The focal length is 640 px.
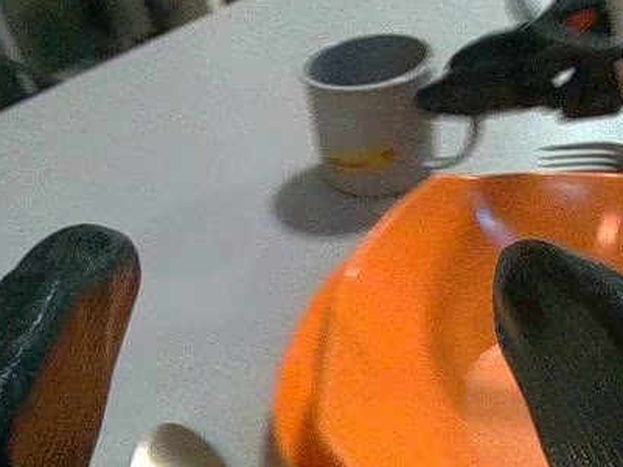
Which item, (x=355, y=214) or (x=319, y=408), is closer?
(x=319, y=408)

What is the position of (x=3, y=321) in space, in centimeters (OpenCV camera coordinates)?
(-3.3, 1.0, 6.6)

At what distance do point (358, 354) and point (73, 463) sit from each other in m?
0.156

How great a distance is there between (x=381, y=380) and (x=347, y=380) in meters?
0.019

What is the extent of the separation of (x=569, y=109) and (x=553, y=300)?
0.240 metres

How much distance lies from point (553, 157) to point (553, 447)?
305 mm

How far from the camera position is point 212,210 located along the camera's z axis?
0.396m

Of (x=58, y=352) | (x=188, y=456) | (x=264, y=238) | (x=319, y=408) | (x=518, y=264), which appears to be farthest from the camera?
(x=264, y=238)

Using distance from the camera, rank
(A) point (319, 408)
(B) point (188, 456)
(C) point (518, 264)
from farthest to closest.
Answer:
(B) point (188, 456) > (A) point (319, 408) > (C) point (518, 264)

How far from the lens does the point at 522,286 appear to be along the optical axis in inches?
3.74

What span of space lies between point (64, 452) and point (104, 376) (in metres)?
0.016

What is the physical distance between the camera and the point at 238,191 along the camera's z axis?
0.405 m

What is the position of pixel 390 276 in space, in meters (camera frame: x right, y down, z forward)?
(0.031, 0.017, 0.256)

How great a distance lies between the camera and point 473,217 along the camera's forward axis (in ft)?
0.913

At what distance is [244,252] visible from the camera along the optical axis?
1.170ft

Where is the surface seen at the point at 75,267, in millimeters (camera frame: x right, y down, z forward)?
(-30, 4, 79)

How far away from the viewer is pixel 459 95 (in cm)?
32.1

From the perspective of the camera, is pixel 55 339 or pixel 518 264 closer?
pixel 55 339

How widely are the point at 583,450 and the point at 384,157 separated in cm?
30.1

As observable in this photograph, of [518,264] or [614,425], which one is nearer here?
[614,425]

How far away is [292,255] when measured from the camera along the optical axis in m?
0.348

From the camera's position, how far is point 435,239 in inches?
10.74

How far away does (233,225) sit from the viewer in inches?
14.89
